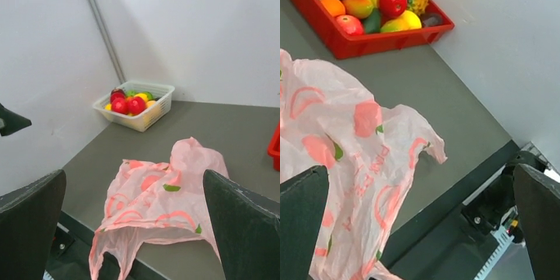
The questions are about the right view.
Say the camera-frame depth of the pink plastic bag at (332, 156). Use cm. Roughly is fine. Its depth is about 45 cm.
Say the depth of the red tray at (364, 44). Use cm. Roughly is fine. Its depth is about 74 cm.
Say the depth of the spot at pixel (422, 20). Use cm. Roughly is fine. Its depth is about 95 cm.
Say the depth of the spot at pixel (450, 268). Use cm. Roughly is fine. Its depth is about 57 cm.
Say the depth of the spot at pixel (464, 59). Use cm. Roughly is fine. Its depth is about 99 cm.
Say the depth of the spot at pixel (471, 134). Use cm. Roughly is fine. Its depth is about 84 cm.
